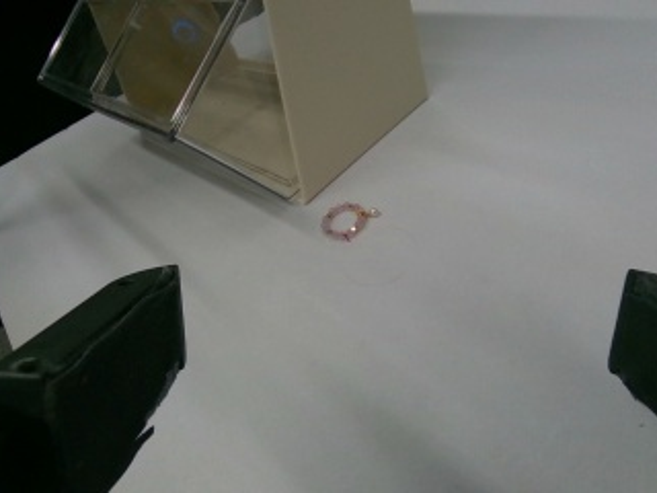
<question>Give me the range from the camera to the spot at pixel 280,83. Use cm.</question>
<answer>approximately 24.0 cm</answer>
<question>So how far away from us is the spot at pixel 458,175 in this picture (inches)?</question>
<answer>approximately 10.0 in</answer>
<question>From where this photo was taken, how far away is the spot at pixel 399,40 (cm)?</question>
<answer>approximately 28.8 cm</answer>
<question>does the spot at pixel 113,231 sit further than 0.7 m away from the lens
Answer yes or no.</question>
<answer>no</answer>
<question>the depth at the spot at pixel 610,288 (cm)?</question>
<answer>approximately 17.5 cm</answer>
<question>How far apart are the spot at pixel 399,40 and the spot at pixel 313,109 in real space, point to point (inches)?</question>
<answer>approximately 3.3 in</answer>
